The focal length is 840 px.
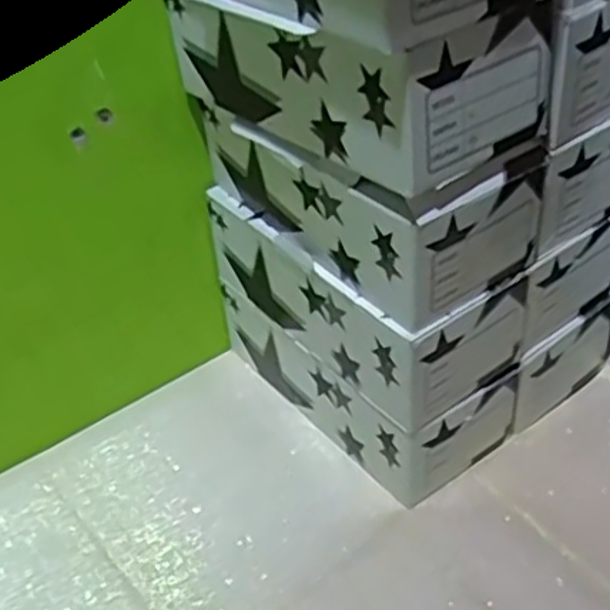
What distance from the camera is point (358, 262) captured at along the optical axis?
58.6cm

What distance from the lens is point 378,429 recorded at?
25.91 inches

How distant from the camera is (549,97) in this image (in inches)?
21.01

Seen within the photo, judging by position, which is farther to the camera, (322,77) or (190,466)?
(190,466)

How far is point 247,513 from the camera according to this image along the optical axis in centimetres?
69.4

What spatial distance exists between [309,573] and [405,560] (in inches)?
2.95

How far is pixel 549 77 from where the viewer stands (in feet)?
1.723

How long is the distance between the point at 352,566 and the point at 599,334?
30.4 cm

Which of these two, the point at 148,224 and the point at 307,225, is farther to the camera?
the point at 148,224

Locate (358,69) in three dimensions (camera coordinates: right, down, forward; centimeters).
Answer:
(3.1, -13.5, 48.0)

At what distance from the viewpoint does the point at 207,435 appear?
767mm

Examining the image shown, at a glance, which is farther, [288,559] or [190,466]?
[190,466]

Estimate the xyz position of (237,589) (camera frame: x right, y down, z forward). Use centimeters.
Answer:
(-5.2, 21.9, 64.2)

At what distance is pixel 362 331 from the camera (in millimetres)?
606

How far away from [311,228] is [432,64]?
189 millimetres

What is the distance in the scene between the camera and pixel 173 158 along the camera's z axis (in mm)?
707

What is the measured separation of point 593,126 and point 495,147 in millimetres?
106

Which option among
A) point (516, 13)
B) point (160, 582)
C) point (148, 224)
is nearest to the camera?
point (516, 13)

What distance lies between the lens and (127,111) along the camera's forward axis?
0.660 meters

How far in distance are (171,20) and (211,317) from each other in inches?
10.95

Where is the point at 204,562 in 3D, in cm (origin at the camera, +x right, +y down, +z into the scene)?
(-8.0, 20.5, 66.4)

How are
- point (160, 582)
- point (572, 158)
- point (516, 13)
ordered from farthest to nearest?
point (160, 582)
point (572, 158)
point (516, 13)

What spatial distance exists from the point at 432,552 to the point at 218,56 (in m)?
0.403
